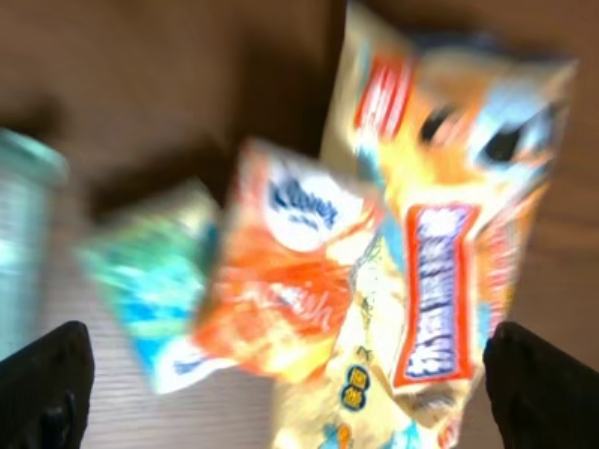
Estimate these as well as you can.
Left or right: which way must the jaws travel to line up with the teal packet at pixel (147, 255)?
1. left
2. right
1
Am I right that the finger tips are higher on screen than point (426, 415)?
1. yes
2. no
1
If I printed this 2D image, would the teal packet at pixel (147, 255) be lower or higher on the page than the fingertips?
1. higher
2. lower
1
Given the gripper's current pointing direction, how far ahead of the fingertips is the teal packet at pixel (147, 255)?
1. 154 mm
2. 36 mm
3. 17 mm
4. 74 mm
4
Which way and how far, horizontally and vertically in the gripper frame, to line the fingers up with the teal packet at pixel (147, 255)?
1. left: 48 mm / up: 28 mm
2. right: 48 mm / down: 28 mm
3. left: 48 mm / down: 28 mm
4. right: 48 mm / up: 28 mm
3
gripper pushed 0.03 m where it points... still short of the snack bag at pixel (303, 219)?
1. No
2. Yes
2
